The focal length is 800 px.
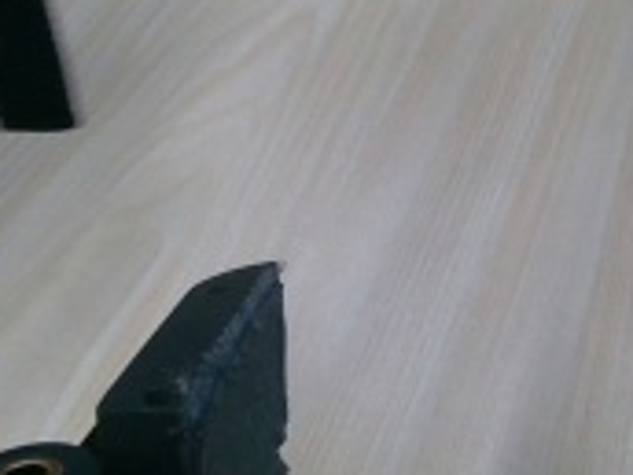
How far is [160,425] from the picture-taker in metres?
0.072

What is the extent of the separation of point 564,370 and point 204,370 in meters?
0.137

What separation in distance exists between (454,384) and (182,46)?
0.609 feet

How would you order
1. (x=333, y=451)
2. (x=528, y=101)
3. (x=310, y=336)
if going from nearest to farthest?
(x=333, y=451), (x=310, y=336), (x=528, y=101)

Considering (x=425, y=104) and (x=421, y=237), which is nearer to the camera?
(x=421, y=237)

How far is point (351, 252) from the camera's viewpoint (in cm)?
23.2

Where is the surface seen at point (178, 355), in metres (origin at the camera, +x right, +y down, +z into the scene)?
(-0.013, 0.012, 0.082)

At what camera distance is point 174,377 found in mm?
77

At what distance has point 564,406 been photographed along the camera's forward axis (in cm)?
18.6

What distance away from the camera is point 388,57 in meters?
0.296

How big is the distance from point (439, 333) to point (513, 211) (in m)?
0.049

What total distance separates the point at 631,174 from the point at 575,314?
2.29 inches

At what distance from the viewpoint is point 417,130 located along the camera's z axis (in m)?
0.265

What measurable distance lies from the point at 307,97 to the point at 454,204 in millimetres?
75

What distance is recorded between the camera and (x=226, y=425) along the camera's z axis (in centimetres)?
8.0

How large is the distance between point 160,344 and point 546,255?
157 millimetres

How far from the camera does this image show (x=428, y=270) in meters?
0.223

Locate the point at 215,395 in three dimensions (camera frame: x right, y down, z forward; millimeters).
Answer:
(-9, 15, 78)

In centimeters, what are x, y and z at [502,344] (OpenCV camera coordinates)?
(4.8, 2.8, 20.2)

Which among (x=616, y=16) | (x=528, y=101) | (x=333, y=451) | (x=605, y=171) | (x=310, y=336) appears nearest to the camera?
(x=333, y=451)

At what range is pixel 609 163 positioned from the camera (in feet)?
0.790

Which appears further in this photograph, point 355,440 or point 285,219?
point 285,219

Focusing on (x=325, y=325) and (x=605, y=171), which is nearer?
(x=325, y=325)
